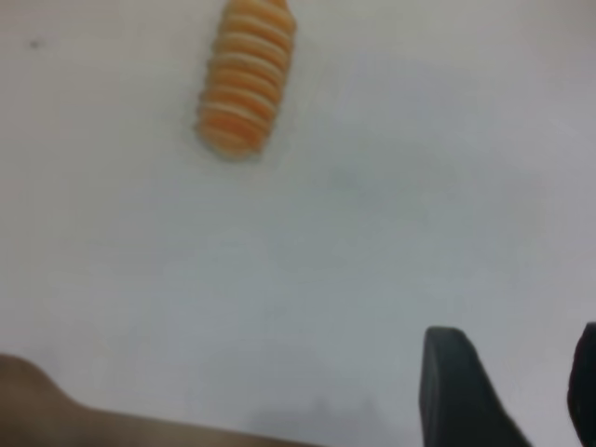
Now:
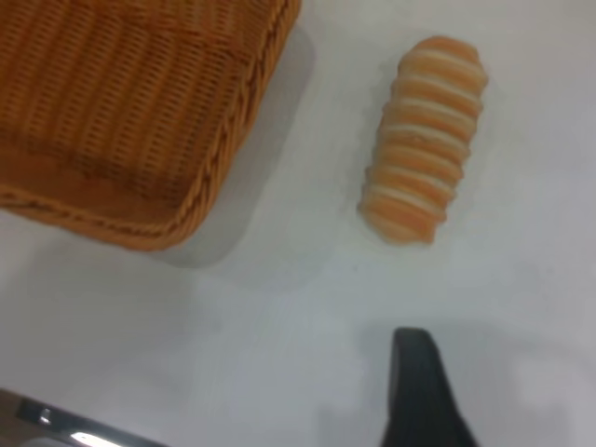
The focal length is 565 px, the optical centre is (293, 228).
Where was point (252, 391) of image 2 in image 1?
[104, 299]
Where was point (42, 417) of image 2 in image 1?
out of view
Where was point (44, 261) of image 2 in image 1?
out of view
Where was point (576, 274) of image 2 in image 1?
[380, 178]
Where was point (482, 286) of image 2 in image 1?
[307, 192]
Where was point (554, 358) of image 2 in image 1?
[368, 244]
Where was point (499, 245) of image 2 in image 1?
[318, 159]
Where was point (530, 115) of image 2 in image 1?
[334, 57]
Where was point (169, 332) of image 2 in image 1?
[15, 253]
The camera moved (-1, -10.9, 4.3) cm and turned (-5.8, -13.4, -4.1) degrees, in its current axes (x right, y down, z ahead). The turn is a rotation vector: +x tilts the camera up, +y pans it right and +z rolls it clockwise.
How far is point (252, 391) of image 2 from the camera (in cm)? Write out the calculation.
Same point in image 1: (104, 299)
Lens distortion: small
With the camera's turn undone = (104, 299) rotated by (5.8, 13.4, 4.1) degrees = (241, 231)
Parallax in y = 231 - 391 = -160 px
Pixels from centre = 231 - 228 = 3 px
Depth = (focal length * move down - pixels from centre * move ahead) / parallax = (565 * (-10.9) - 3 * 4.3) / (-160) = (-6158.5 - 12.9) / (-160) = -6171.4 / (-160) = 38.6 cm
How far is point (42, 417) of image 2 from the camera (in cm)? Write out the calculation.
Same point in image 1: out of view, so can't triangulate
Estimated depth ≈ 39.3 cm
